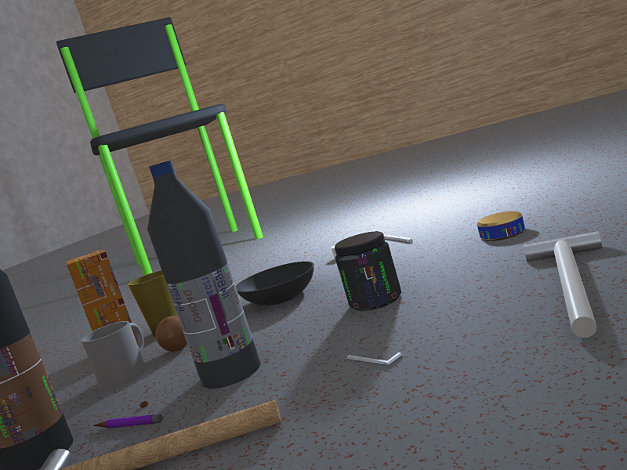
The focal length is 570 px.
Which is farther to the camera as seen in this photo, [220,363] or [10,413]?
[220,363]

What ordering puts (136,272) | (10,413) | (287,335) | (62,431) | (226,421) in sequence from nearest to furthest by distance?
(226,421)
(10,413)
(62,431)
(287,335)
(136,272)

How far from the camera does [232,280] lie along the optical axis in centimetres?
78.9

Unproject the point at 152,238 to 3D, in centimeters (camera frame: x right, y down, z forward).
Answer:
(-21.3, 0.5, 75.4)

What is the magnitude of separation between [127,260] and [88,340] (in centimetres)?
150.6

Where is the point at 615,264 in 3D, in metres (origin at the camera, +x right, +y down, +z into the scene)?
(0.421, 0.041, 0.794)

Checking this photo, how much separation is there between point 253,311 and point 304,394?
424 mm

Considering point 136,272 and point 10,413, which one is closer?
point 10,413

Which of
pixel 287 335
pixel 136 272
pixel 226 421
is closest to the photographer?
pixel 226 421

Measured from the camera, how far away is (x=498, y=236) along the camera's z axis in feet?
3.512

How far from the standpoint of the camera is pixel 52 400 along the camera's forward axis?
2.363 feet

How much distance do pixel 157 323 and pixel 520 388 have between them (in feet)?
2.426

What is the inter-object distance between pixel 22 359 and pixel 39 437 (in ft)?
0.323

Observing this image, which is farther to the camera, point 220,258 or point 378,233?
point 378,233

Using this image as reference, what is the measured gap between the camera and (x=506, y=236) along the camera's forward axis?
41.98 inches

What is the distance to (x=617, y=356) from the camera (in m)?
0.564

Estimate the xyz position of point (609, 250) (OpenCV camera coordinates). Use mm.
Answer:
(444, 23, 855)

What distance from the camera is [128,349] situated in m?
0.905

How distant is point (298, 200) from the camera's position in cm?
271.0

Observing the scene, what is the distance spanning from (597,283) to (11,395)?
745mm

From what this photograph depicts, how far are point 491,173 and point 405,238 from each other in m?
0.713

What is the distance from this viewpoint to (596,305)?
26.99 inches

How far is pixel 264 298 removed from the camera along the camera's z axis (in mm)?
1053
